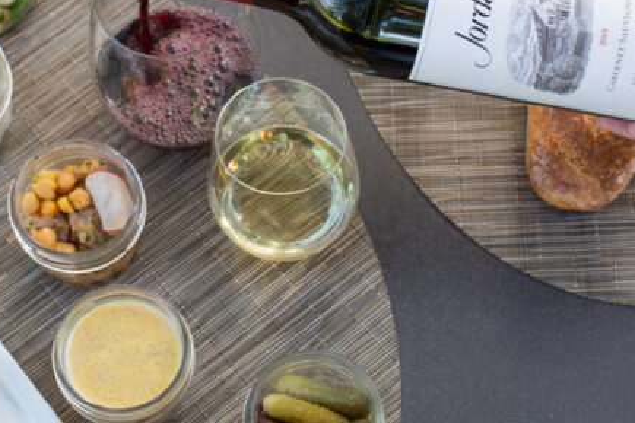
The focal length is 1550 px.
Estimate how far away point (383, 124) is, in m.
0.895
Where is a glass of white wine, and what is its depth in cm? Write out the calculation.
Position in the image: (282, 169)
Endpoints: (278, 79), (288, 260)
Apparent span = √((288 − 278)² + (260 − 79)²) = 181 px
Actual span ≈ 9.8 cm
Depth = focal length × actual span / apparent span = 1550 × 9.8 / 181 = 83.9 cm
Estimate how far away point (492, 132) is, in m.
0.894
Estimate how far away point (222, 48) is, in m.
0.835
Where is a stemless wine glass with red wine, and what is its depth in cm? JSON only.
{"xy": [167, 56], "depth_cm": 82.1}
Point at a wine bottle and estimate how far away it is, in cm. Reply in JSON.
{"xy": [497, 19], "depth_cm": 72.9}
